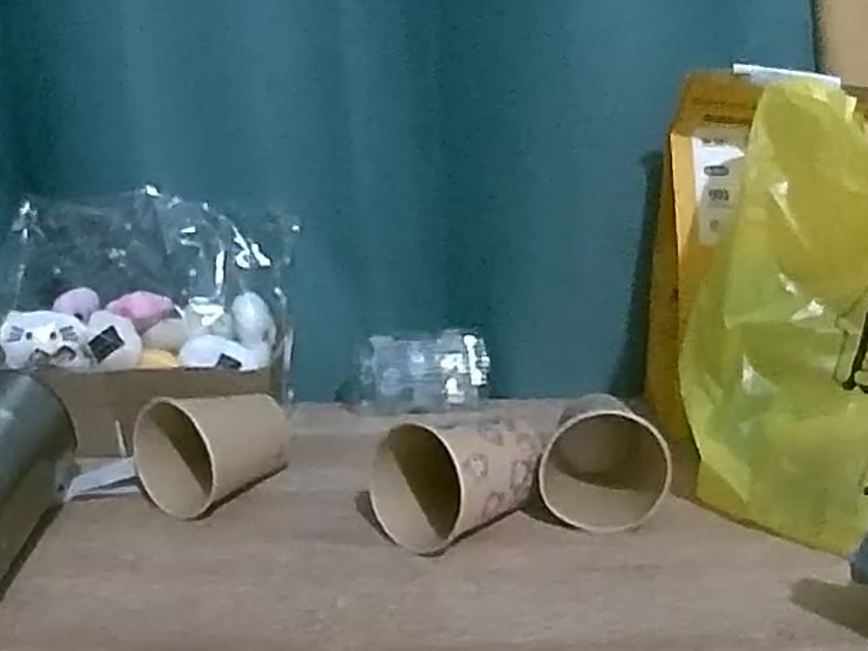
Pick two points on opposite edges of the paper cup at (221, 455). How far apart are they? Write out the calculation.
Actual span ≈ 9.7 cm
Endpoints: (135, 460), (286, 452)
Span in pixels = √((286 - 135)² + (460 - 452)²) = 151 px
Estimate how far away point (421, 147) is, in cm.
64.9
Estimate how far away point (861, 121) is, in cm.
40.5
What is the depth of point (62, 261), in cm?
62.8
